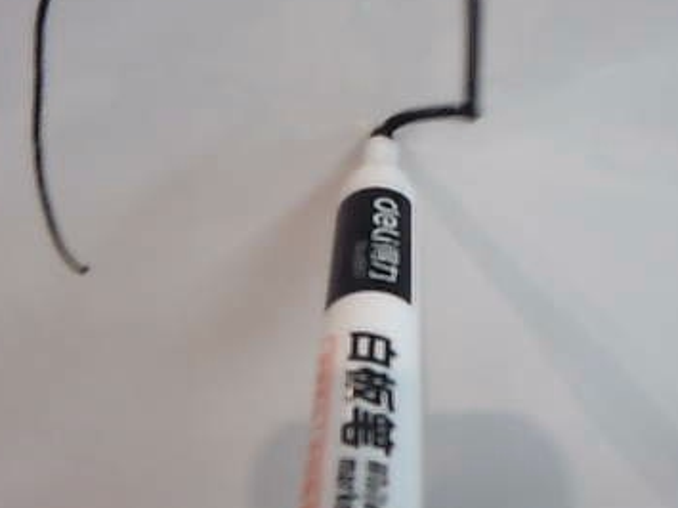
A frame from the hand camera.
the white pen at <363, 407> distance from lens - 11.5 cm
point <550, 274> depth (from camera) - 17.4 cm
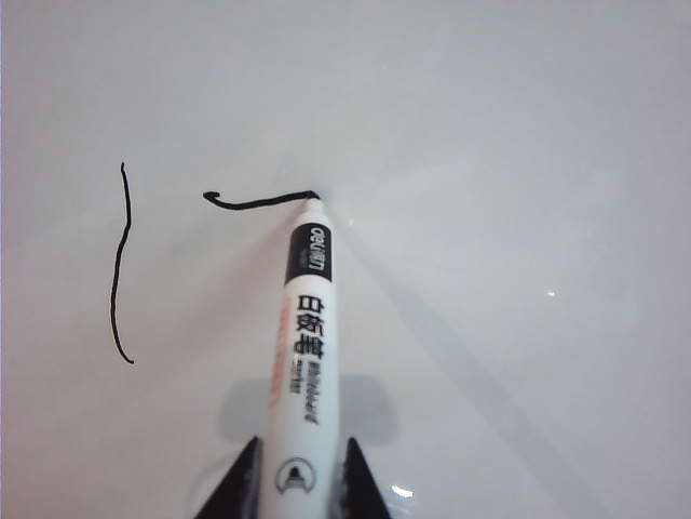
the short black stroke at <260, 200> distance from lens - 19.0 cm
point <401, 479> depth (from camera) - 23.4 cm
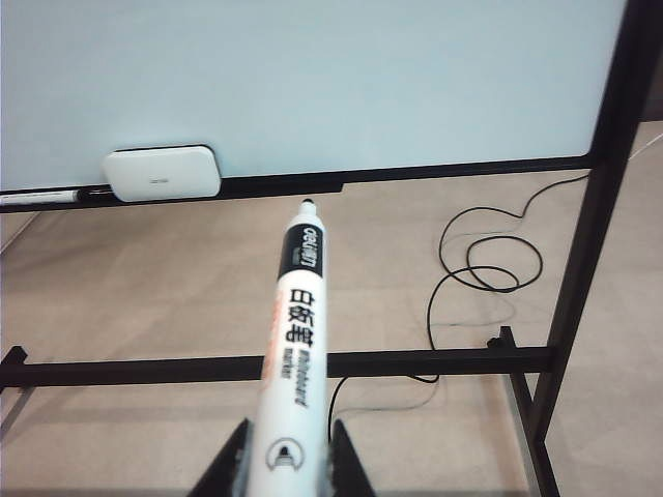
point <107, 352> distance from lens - 131.1 cm
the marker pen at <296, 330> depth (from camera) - 11.5 cm
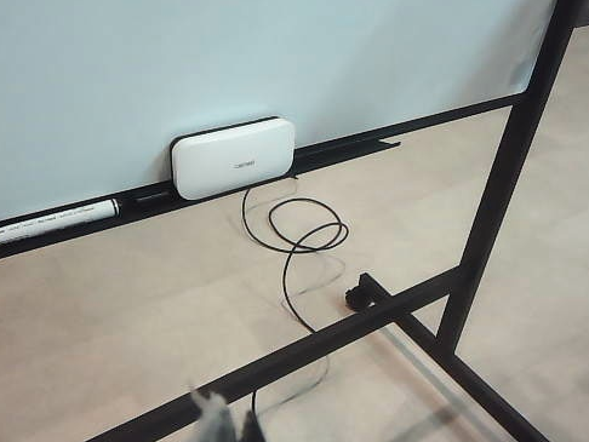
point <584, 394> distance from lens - 120.7 cm
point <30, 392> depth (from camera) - 112.2 cm
